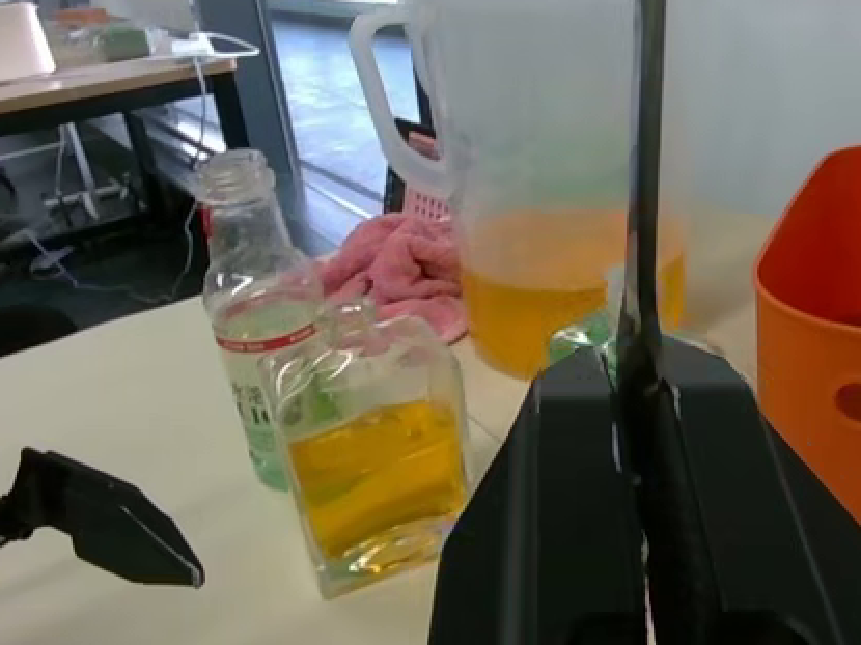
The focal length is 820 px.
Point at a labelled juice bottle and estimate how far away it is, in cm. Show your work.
Location: (262, 287)
Opposite edges: (215, 332), (320, 301)
Apparent size = sqrt((320 - 215)^2 + (332 - 301)^2) = 109 px
Actual size ≈ 5.8 cm
Distance from the camera = focal length * actual size / apparent size = 820 * 5.8 / 109 = 43.6 cm
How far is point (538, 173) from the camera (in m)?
0.52
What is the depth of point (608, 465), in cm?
6.8
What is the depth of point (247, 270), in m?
0.43
